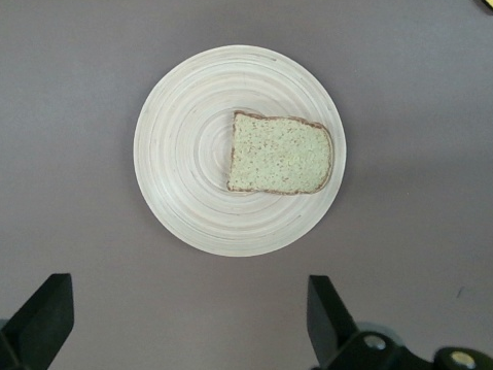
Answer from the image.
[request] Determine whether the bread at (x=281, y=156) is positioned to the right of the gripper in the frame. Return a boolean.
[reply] True
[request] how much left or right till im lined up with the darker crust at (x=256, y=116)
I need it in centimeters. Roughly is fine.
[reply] right by 7
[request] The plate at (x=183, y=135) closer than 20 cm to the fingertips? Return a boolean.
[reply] False
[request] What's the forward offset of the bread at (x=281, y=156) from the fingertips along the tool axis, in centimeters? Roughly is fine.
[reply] 41
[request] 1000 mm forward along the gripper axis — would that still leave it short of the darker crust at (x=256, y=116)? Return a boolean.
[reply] False
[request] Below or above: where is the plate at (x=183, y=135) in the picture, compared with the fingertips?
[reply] Above
